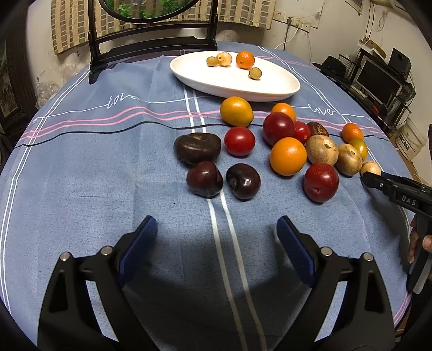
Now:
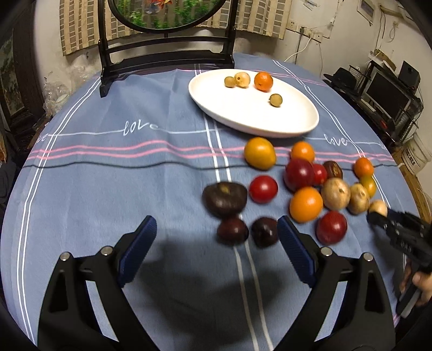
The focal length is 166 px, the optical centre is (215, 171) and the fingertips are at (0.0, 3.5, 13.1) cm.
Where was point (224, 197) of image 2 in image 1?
[194, 142]
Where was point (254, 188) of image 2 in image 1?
[229, 139]
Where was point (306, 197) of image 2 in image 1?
[286, 146]
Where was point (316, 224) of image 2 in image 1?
[302, 180]
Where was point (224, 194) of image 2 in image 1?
[195, 140]
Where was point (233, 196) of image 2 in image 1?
[204, 141]
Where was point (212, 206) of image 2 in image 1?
[181, 152]
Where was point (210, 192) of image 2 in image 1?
[180, 138]
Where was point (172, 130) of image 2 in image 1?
[153, 101]
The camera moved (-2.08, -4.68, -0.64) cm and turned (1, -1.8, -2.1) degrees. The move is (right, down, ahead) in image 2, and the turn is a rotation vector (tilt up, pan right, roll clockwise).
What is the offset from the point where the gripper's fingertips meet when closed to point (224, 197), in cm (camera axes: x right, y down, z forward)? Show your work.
In image 1: (194, 142)
Lens distortion: small
Without the rotation = (194, 142) rotated by (-1, 1.8, 2.1) degrees = (200, 144)
Parallax in y = 144 - 197 = -53 px
Pixels from centre = 144 - 171 = -27 px
Depth = (focal length * move down - pixels from centre * move ahead) / parallax = (166 * (-4.68) - (-27) * (-0.64)) / (-53) = (-776.88 - 17.28) / (-53) = -794.16 / (-53) = 15.0 cm
Right of the camera = (x - centre x) * depth / focal length = (224 - 215) * 15.0 / 166 = 0.8 cm
Down from the camera = (y - centre y) * depth / focal length = (197 - 171) * 15.0 / 166 = 2.3 cm
From the fingertips = (right, down, depth) - fingertips = (0.8, 2.3, 15.0) - (0.0, 3.5, 13.1) = (0.8, -1.2, 1.9) cm
Between the fingers? no
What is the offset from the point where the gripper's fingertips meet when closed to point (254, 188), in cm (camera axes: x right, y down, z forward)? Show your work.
In image 1: (229, 139)
Lens distortion: small
Without the rotation = (229, 139) rotated by (-1, 1.8, 2.1) degrees = (235, 143)
Parallax in y = 143 - 188 = -45 px
Pixels from centre = 143 - 171 = -28 px
Depth = (focal length * move down - pixels from centre * move ahead) / parallax = (166 * (-4.68) - (-28) * (-0.64)) / (-45) = (-776.88 - 17.92) / (-45) = -794.8 / (-45) = 17.7 cm
Right of the camera = (x - centre x) * depth / focal length = (254 - 215) * 17.7 / 166 = 4.2 cm
Down from the camera = (y - centre y) * depth / focal length = (188 - 171) * 17.7 / 166 = 1.8 cm
From the fingertips = (right, down, depth) - fingertips = (4.2, 1.8, 17.7) - (0.0, 3.5, 13.1) = (4.2, -1.7, 4.6) cm
Between the fingers? no
